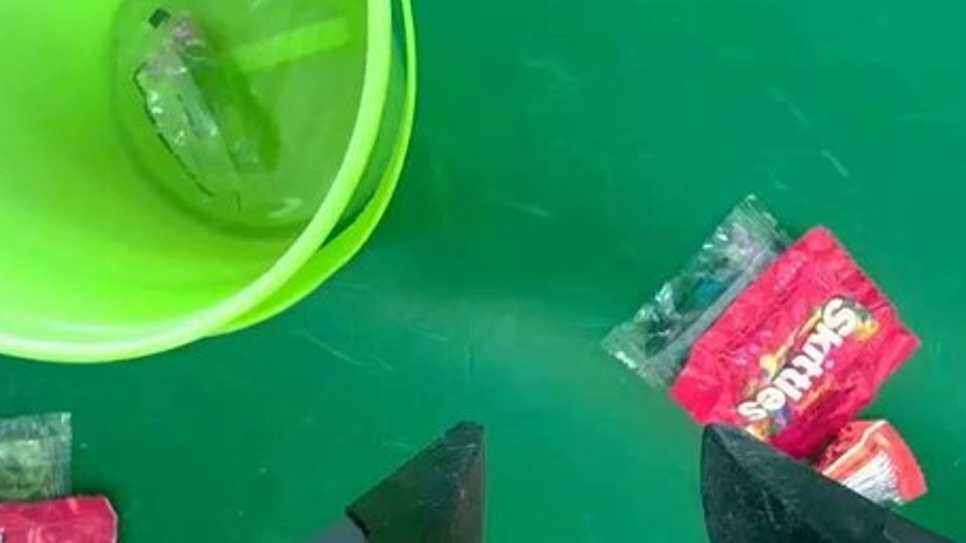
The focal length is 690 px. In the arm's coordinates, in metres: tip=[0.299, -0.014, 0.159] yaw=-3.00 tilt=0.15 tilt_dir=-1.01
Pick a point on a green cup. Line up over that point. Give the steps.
Green cup: at (207, 84)
Where the gripper would land: (599, 298)
Error right in the image ≈ -0.135 m
Error up in the image ≈ 0.078 m
Image right, in the arm's axes = (cos(yaw), sin(yaw)) = (cos(-3.00), sin(-3.00)) = (-0.990, -0.141)
Image up, in the arm's axes = (-sin(yaw), cos(yaw)) = (0.141, -0.990)
Move = error right · image right + error up · image up = -0.135 · (-0.990, -0.141) + 0.078 · (0.141, -0.990) = (0.145, -0.058) m
Goal = tip + move = (0.299, -0.014) + (0.145, -0.058) = (0.444, -0.072) m
Length of the move = √(0.145² + (-0.058)²) = 0.156 m
Already lined up (within 0.02 m)? 0.156 ≥ 0.02, so no
